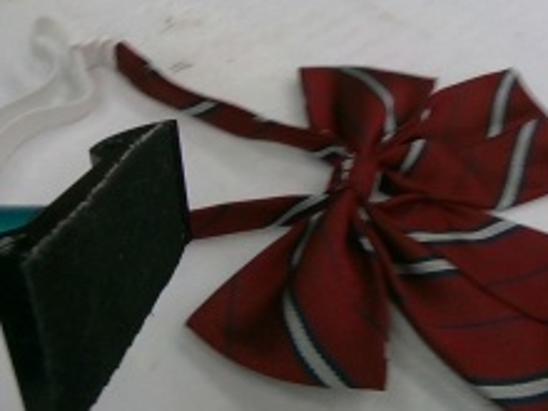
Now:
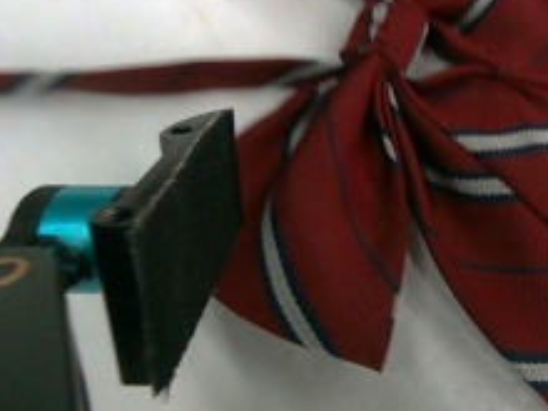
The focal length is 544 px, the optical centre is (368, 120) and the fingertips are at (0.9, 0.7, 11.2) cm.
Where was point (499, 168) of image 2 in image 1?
[444, 252]
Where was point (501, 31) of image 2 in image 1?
[429, 172]
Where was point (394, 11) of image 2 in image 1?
[358, 161]
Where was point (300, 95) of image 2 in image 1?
[296, 229]
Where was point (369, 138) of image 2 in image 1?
[350, 243]
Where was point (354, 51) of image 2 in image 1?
[334, 189]
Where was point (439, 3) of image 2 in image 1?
[385, 156]
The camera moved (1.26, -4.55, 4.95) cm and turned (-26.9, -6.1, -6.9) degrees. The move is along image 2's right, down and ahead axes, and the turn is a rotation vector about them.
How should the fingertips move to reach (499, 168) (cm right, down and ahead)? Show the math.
Match in image 1: (444, 252)
Lens distortion: small
With the camera's turn undone = (444, 252) rotated by (26.9, 6.1, 6.9) degrees = (503, 4)
Parallax in y = 4 - 168 = -164 px
Pixels from centre = 4 - 120 = -116 px
Depth = (focal length * move down - pixels from centre * move ahead) / parallax = (544 * (-4.55) - (-116) * 4.95) / (-164) = (-2475.2 - (-574.2)) / (-164) = -1901 / (-164) = 11.6 cm
Right of the camera = (x - centre x) * depth / focal length = (499 - 368) * 11.6 / 544 = 2.8 cm
Down from the camera = (y - centre y) * depth / focal length = (168 - 120) * 11.6 / 544 = 1.0 cm
From the fingertips = (right, down, depth) - fingertips = (2.8, 1.0, 11.6) - (0.9, 0.7, 11.2) = (1.9, 0.3, 0.4) cm
Between the fingers? yes
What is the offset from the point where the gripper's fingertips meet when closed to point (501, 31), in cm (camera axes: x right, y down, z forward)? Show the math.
Match in image 1: (429, 172)
Lens distortion: small
With the camera's turn undone = (429, 172) rotated by (26.9, 6.1, 6.9) degrees = (505, -83)
Parallax in y = -83 - 31 = -114 px
Pixels from centre = -83 - 120 = -203 px
Depth = (focal length * move down - pixels from centre * move ahead) / parallax = (544 * (-4.55) - (-203) * 4.95) / (-114) = (-2475.2 - (-1004.85)) / (-114) = -1470.35 / (-114) = 12.9 cm
Right of the camera = (x - centre x) * depth / focal length = (501 - 368) * 12.9 / 544 = 3.2 cm
Down from the camera = (y - centre y) * depth / focal length = (31 - 120) * 12.9 / 544 = -2.1 cm
From the fingertips = (right, down, depth) - fingertips = (3.2, -2.1, 12.9) - (0.9, 0.7, 11.2) = (2.3, -2.8, 1.7) cm
Between the fingers? no
